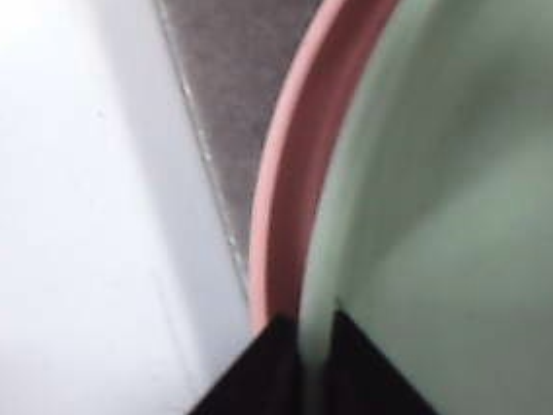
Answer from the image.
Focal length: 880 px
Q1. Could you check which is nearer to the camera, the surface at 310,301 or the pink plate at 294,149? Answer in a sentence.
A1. It looks like the surface at 310,301 is nearer.

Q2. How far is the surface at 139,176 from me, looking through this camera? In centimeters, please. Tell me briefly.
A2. Close to 19.5 centimeters.

